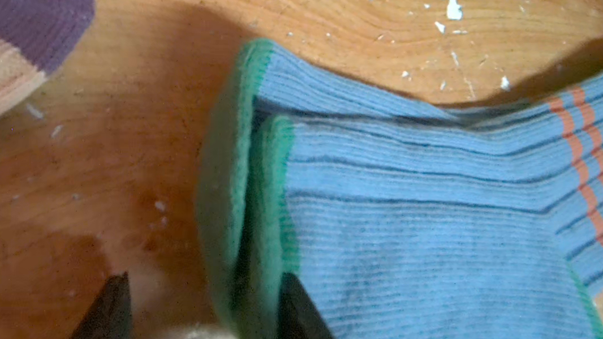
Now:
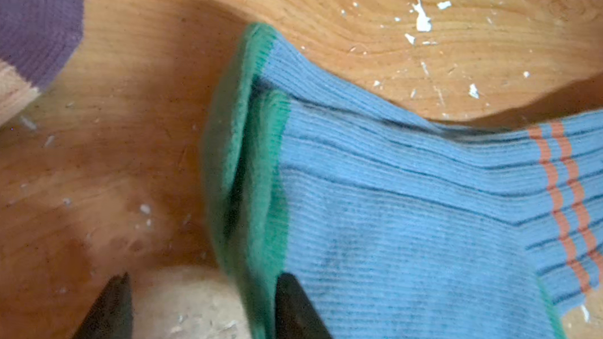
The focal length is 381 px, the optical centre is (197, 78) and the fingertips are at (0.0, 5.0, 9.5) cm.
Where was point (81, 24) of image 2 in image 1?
[93, 2]
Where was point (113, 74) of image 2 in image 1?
[126, 60]
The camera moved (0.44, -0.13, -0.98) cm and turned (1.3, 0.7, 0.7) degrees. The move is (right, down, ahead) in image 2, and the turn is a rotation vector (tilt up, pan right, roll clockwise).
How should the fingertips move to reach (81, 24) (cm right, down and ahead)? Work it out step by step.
Match in image 1: (93, 2)
Lens distortion: small, but non-square pixels can throw off triangulation
Estimated depth: about 9.9 cm
Right of the camera = (x - centre x) * depth / focal length = (81 - 197) * 9.9 / 381 = -3.0 cm
Down from the camera = (y - centre y) * depth / focal length = (24 - 78) * 9.9 / 381 = -1.4 cm
From the fingertips = (right, down, depth) - fingertips = (-3.0, -1.4, 9.9) - (0.0, 5.0, 9.5) = (-3.0, -6.4, 0.4) cm
Between the fingers? no
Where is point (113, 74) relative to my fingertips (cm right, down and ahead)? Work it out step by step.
Match in image 1: (126, 60)
Lens distortion: small
Without the rotation = (126, 60) rotated by (-1.3, -0.7, -0.7) degrees = (121, 70)
Shift in x = 121 - 113 = 8 px, too small to triangulate
Estimated depth: about 12.0 cm
Right of the camera = (x - centre x) * depth / focal length = (113 - 197) * 12.0 / 381 = -2.6 cm
Down from the camera = (y - centre y) * depth / focal length = (74 - 78) * 12.0 / 381 = -0.1 cm
From the fingertips = (right, down, depth) - fingertips = (-2.6, -0.1, 12.0) - (0.0, 5.0, 9.5) = (-2.6, -5.1, 2.5) cm
Between the fingers? no
